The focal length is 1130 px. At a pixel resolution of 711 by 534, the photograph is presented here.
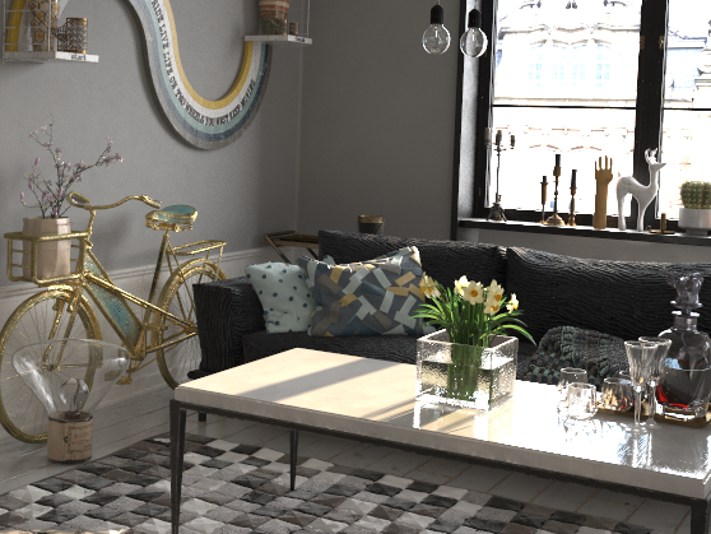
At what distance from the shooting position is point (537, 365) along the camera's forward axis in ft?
13.6

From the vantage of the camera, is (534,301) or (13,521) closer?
(13,521)

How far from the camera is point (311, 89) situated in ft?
20.5

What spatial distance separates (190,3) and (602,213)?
7.42 feet

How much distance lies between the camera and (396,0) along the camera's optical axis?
5.98 m

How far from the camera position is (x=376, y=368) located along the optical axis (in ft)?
11.7

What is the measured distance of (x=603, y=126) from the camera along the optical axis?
1439 inches

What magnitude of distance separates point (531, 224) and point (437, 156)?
0.61 m

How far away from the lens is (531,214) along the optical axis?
5975mm

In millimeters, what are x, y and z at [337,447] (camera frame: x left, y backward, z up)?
(76, -4499, -709)

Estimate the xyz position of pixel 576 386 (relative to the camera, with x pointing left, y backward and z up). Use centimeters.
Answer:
(-59, -314, -32)

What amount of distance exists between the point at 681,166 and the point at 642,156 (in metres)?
31.3

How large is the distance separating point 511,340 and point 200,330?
6.13ft

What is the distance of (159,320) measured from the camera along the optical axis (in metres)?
4.93

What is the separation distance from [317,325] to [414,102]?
181cm

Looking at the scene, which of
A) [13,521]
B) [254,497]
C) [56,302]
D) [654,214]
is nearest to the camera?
[13,521]

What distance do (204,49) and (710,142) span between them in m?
32.0

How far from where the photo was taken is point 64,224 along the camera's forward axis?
4179mm

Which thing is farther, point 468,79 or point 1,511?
point 468,79

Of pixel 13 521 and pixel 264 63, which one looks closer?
pixel 13 521

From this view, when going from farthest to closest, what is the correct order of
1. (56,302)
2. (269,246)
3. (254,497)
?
(269,246)
(56,302)
(254,497)

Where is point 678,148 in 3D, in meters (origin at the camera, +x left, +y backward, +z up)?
(-9.91, -35.62, 3.68)

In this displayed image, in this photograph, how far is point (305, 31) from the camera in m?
6.24
